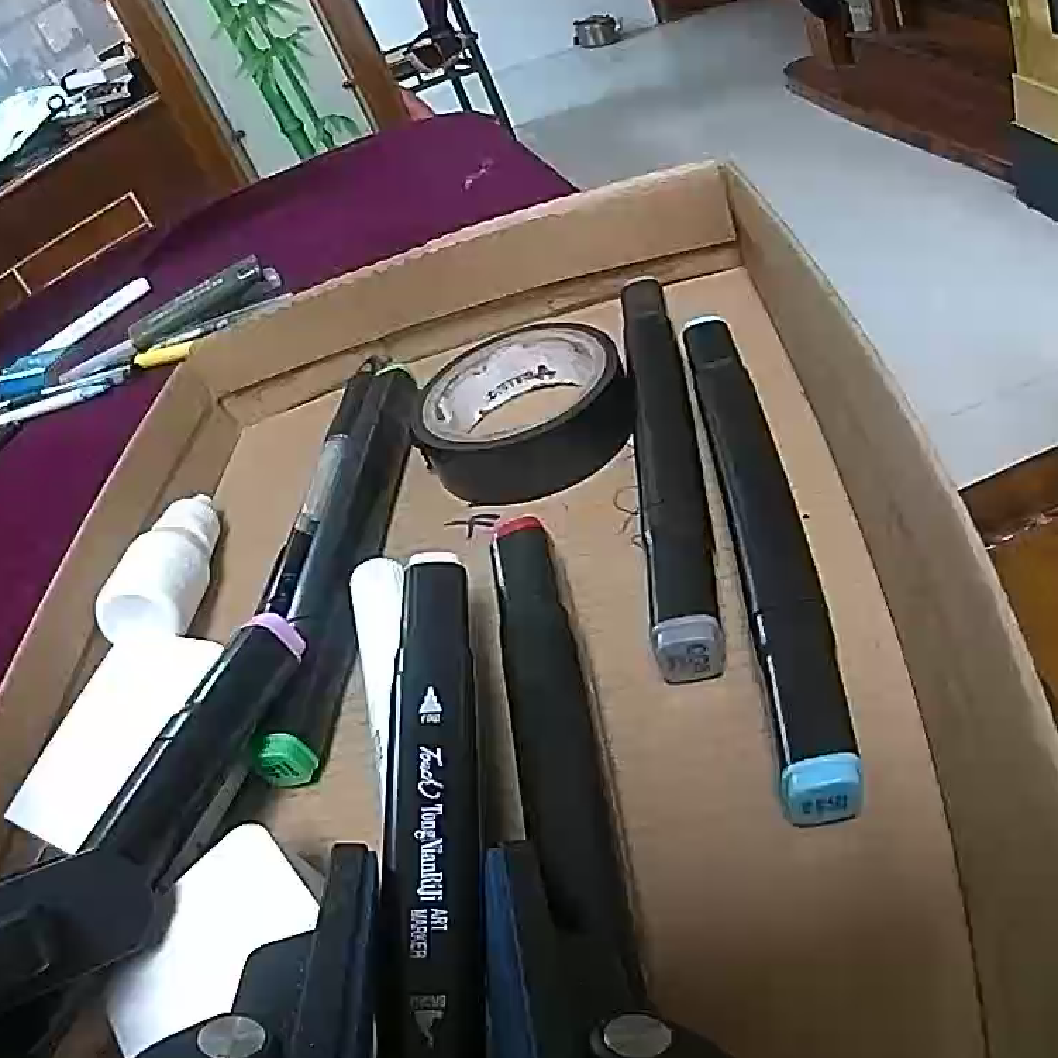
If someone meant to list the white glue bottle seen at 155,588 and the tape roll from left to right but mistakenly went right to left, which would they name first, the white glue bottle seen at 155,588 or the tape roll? The tape roll.
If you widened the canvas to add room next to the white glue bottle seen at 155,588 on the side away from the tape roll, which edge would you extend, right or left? Left.
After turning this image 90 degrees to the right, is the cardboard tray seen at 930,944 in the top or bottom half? Bottom.
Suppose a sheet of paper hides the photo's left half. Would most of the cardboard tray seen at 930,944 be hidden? No.
